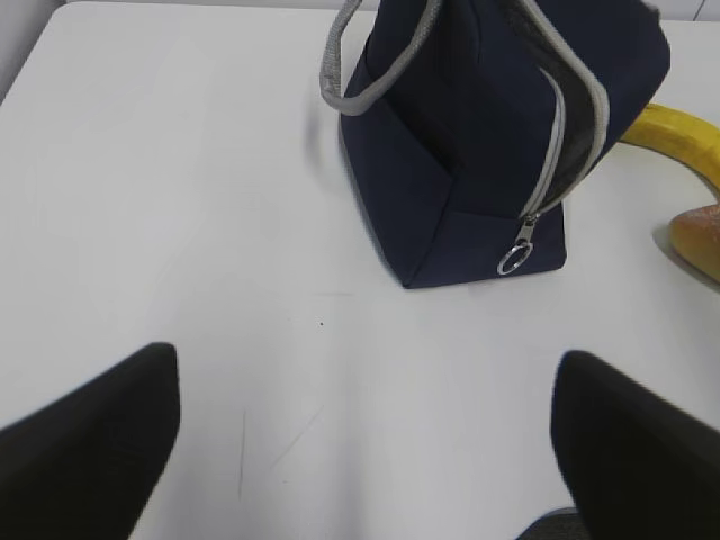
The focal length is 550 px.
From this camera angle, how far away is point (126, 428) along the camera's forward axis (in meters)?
0.094

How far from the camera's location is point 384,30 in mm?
402

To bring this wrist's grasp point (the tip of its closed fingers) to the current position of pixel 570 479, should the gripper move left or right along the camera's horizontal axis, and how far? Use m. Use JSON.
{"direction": "right", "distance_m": 0.039}

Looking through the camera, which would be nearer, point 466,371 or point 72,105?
point 466,371

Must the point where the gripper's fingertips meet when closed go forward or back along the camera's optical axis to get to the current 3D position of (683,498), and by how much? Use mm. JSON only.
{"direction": "back", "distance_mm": 45}

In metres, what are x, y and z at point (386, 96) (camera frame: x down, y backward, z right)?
(-0.119, -0.423, 0.020)

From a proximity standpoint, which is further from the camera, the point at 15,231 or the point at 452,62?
the point at 15,231

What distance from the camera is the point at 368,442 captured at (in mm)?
375

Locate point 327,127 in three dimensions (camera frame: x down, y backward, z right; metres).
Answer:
(-0.127, -0.568, -0.033)

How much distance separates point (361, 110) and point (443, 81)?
94 millimetres

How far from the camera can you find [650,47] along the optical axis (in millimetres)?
335

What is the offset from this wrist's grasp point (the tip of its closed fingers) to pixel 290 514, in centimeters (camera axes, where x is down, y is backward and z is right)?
(13.1, -22.5, -4.5)

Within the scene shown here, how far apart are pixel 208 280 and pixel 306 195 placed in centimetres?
12.2

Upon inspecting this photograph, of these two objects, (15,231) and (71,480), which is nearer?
(71,480)

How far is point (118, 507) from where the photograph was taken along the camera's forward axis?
9.3 centimetres

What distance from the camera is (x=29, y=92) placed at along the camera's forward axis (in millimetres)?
581

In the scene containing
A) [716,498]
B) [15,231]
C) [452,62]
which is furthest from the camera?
[15,231]

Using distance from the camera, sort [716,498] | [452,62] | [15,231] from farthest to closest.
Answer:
[15,231], [452,62], [716,498]

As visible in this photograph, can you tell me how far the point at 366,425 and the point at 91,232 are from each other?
0.283 m

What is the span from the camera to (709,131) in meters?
0.550

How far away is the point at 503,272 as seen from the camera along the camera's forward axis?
1.457 feet

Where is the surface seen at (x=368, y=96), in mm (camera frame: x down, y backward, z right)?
(-116, -416, 6)

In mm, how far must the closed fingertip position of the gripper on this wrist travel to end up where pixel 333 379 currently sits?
288

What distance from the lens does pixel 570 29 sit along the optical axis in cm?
34.2

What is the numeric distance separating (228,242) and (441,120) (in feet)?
0.695

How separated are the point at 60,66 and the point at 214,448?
47.1 cm

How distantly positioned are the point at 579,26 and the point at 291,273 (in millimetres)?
272
